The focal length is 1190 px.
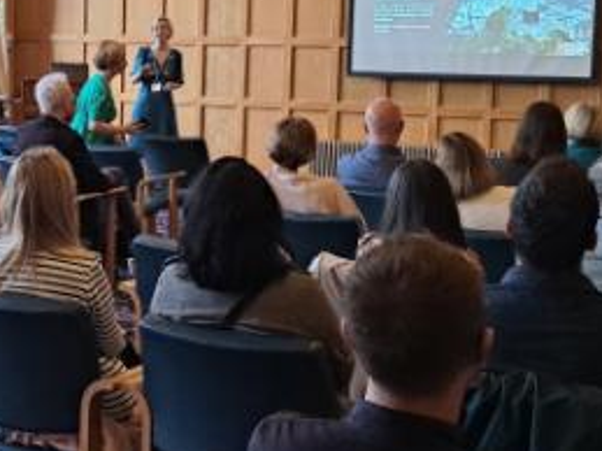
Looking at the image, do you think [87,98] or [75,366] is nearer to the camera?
[75,366]

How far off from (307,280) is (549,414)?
2.39 feet

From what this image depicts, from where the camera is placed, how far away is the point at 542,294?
245 centimetres

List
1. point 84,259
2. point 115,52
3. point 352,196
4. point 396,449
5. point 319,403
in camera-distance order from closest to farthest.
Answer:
point 396,449 → point 319,403 → point 84,259 → point 352,196 → point 115,52

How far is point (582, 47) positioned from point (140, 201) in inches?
177

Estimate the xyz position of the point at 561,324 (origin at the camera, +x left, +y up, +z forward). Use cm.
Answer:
(-48, -18, 241)

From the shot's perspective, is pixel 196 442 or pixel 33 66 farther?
pixel 33 66

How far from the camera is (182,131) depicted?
11.3 m

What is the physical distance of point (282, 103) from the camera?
1095 cm

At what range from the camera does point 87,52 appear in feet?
37.9

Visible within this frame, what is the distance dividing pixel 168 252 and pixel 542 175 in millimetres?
1443

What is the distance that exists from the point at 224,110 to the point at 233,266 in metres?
8.59

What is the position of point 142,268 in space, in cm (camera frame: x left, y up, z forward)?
(50, -14, 378)

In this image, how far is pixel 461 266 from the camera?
1634mm

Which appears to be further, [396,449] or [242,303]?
[242,303]

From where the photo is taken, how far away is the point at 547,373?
2.43m

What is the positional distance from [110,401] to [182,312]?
330 mm

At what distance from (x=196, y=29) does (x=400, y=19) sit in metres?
1.97

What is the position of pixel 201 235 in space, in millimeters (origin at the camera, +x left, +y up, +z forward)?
(226, -24, 2715)

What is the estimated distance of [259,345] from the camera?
7.85 ft

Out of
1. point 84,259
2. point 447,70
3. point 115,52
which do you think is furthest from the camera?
point 447,70

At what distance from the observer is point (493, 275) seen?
4094 millimetres

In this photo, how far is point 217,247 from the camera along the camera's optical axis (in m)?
2.70
